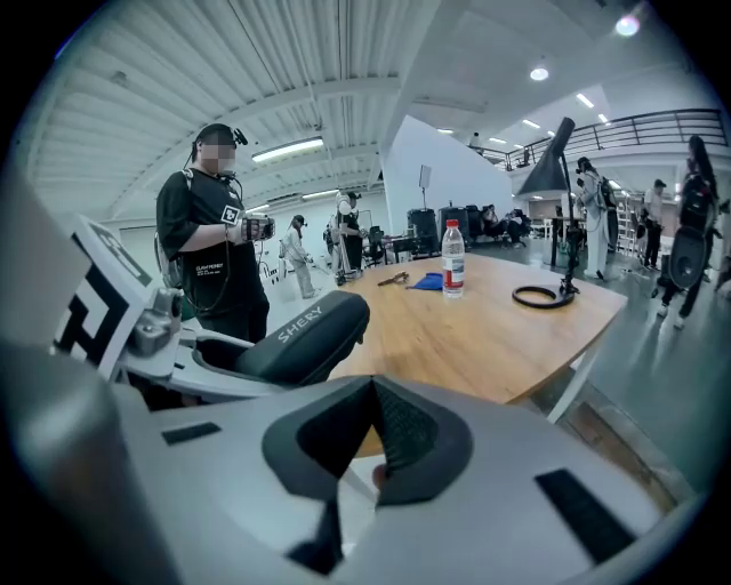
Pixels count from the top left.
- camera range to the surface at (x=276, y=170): 3.1 m
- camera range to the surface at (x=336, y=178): 4.4 m
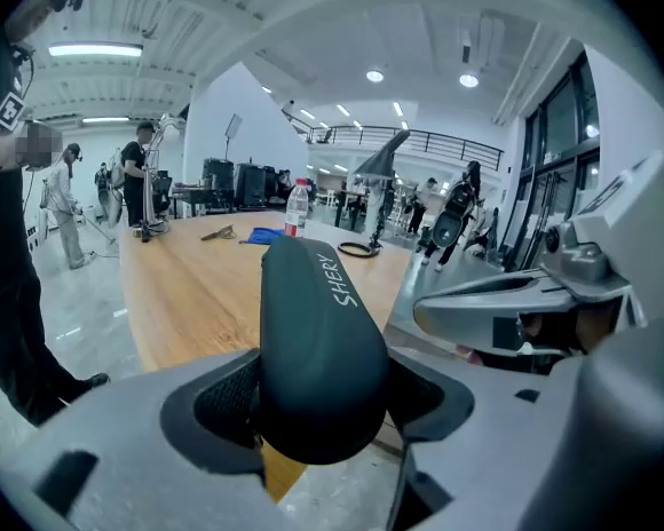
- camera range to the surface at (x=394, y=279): 0.5 m
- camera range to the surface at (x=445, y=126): 4.3 m
